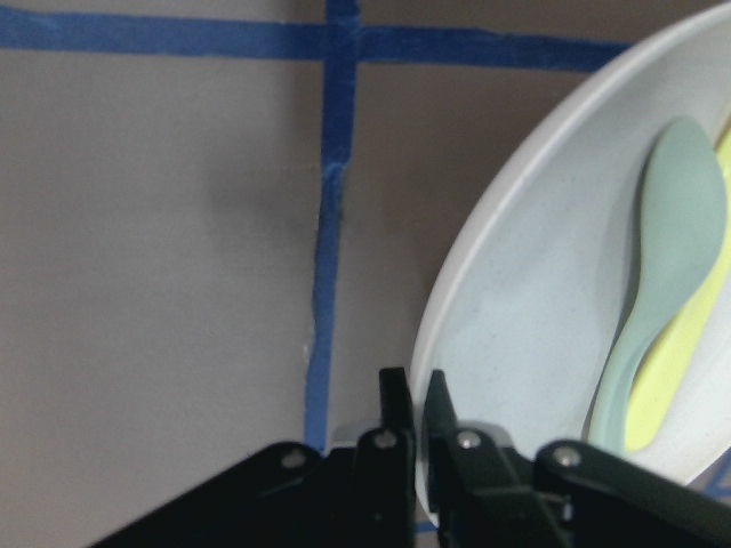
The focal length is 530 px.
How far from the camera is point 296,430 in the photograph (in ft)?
0.832

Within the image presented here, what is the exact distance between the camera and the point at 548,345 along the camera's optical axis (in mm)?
186

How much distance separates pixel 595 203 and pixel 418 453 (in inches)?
3.62

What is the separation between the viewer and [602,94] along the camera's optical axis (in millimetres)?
137

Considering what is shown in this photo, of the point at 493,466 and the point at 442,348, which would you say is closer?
the point at 493,466

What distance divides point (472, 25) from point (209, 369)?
16.9cm

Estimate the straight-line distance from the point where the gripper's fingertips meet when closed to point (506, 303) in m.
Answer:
0.043

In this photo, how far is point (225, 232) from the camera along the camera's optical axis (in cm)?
19.9

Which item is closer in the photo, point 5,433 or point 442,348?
point 442,348

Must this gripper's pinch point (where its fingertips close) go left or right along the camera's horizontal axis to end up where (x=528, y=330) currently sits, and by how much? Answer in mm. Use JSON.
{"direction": "right", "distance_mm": 40}

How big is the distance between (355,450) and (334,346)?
0.407 feet

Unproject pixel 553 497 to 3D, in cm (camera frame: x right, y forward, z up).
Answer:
(3.4, 10.1, -4.3)

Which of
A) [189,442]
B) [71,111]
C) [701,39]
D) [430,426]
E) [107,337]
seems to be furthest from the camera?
[189,442]

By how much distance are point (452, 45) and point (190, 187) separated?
0.104 meters

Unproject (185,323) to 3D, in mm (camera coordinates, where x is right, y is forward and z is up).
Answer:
(-76, 215, -21)

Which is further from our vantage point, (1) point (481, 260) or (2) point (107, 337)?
(2) point (107, 337)

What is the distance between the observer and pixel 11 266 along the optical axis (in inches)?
7.40

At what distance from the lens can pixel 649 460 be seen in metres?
0.235

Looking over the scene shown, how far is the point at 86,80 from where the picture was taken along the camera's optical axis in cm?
16.5

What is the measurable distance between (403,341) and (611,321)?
0.282 feet

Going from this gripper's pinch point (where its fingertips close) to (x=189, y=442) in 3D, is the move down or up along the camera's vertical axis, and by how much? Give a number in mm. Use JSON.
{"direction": "down", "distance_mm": 39}

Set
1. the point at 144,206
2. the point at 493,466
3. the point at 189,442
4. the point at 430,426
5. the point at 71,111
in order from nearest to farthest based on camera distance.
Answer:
the point at 493,466 < the point at 430,426 < the point at 71,111 < the point at 144,206 < the point at 189,442

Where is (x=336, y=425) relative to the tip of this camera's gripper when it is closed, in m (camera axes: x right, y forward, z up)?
(-0.030, 0.095, -0.034)

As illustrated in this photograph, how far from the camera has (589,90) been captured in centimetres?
13.9

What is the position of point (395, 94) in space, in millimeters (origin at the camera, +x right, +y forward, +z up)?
(7, 186, 62)

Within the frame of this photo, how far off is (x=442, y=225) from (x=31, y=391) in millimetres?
178

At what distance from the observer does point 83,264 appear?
19.4cm
